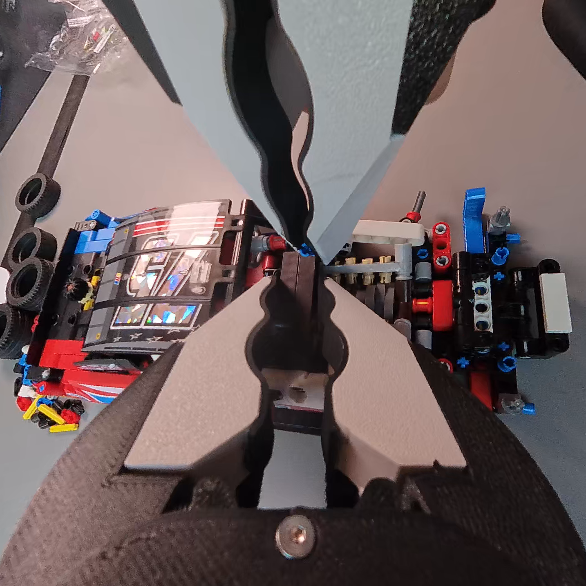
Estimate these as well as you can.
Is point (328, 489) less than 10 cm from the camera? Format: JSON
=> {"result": false}
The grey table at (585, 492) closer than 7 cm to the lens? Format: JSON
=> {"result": false}
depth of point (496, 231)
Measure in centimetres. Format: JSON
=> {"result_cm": 15.0}
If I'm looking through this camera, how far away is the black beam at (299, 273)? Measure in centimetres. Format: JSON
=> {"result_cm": 14.6}
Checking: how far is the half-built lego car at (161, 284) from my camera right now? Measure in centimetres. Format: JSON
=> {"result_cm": 14.8}
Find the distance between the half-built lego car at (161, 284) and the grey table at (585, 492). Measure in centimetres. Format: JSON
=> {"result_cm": 19.4}
